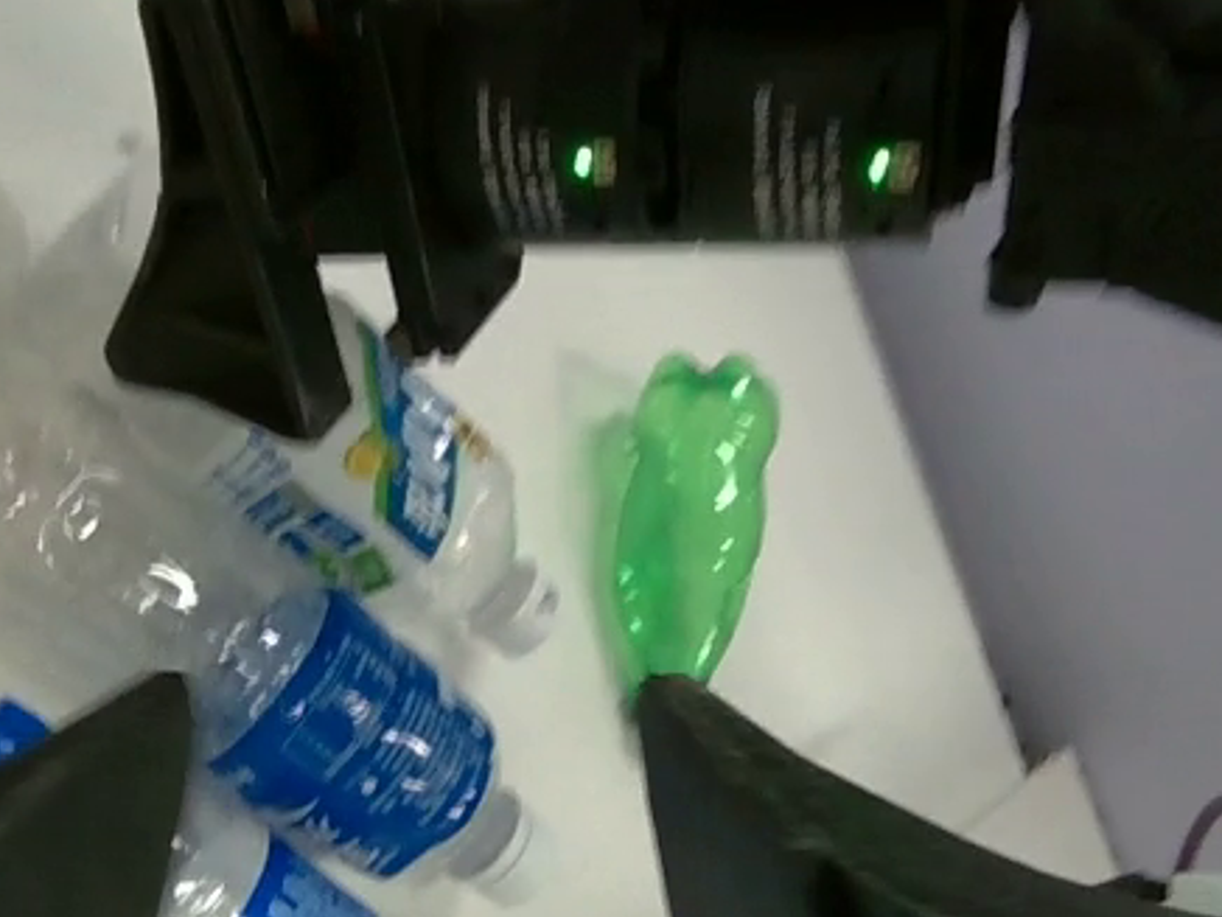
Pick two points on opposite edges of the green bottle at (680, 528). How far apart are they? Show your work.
Real size ≈ 6.9 cm
Edge pixels: (601, 528), (763, 528)
Size in the image = 763 - 601 = 162 px
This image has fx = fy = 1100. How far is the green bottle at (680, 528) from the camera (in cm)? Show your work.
Distance from the camera = focal length * real size / size in the image = 1100 * 6.9 / 162 = 46.9 cm
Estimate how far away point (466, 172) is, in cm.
23.4
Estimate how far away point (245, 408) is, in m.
0.27
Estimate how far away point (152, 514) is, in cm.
33.7
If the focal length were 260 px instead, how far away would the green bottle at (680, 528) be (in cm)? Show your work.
Distance from the camera = focal length * real size / size in the image = 260 * 6.9 / 162 = 11.1 cm
